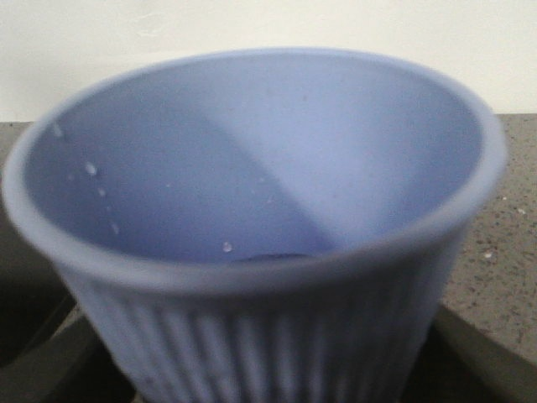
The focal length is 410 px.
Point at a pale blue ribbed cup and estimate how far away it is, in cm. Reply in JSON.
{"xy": [355, 161], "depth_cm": 11.1}
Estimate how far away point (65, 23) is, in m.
0.329
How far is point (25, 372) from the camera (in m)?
0.067
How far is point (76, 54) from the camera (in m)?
0.342
